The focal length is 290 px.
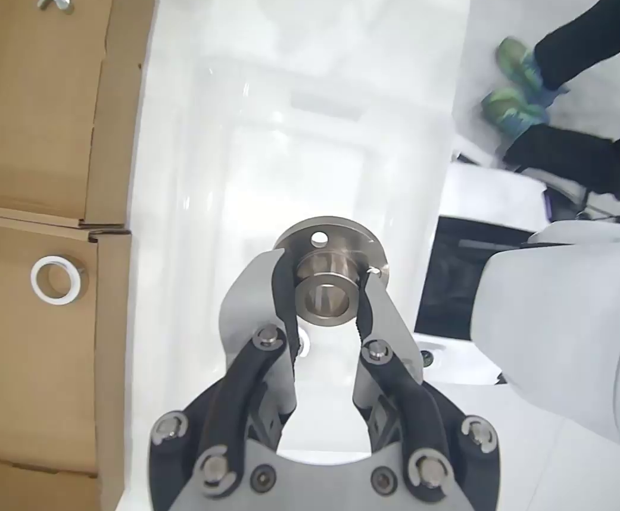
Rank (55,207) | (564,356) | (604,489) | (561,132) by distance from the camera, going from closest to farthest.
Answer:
(564,356), (55,207), (561,132), (604,489)

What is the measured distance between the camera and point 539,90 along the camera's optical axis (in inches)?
37.51

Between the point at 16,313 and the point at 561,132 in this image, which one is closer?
the point at 16,313

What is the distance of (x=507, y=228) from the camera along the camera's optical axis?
70.3cm

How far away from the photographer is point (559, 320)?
0.252 meters

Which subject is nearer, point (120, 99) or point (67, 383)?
point (120, 99)

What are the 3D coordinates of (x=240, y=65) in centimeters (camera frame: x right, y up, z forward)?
(-6.9, 18.9, 29.5)

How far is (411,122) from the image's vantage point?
320mm

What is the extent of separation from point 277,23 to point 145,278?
11.46 inches

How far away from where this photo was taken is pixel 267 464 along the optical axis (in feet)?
0.193

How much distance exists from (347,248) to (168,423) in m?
0.088

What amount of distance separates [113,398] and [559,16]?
182.5 cm

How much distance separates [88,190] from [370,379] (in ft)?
0.840

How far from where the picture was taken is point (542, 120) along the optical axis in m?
0.966

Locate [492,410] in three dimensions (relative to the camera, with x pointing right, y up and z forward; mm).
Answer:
(808, -682, 1144)

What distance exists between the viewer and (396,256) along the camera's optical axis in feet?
1.066

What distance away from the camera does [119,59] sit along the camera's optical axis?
0.796 feet

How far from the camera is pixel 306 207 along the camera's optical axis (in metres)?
0.311

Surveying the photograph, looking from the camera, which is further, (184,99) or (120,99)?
(184,99)

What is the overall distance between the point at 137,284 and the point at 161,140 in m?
0.148

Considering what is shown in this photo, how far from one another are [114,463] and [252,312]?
33.4 cm

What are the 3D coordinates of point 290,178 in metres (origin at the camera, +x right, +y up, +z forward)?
(-0.020, 0.080, 0.308)

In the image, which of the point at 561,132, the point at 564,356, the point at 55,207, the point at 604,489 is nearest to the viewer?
the point at 564,356
